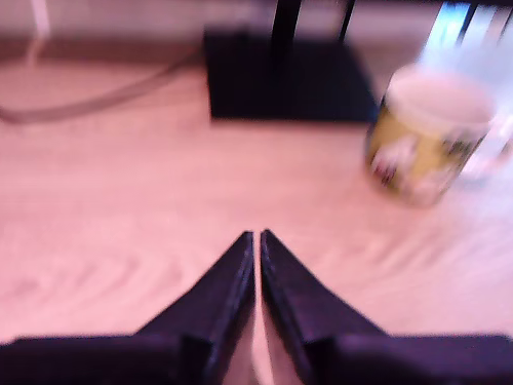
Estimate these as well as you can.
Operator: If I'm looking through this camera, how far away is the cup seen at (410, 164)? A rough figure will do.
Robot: It's 14 in away.
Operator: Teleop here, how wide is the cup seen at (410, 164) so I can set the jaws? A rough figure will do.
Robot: Looks like 4 in.
